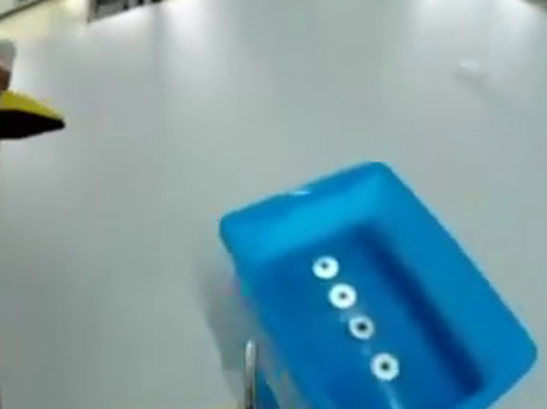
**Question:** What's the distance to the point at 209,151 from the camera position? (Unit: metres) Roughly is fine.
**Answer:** 0.36

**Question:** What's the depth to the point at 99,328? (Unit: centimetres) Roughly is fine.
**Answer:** 24

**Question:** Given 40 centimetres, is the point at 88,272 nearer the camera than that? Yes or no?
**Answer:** yes

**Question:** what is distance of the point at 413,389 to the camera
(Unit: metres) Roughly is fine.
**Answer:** 0.21

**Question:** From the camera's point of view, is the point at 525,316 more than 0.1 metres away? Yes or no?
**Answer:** yes

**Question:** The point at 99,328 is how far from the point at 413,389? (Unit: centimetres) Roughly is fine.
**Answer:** 21

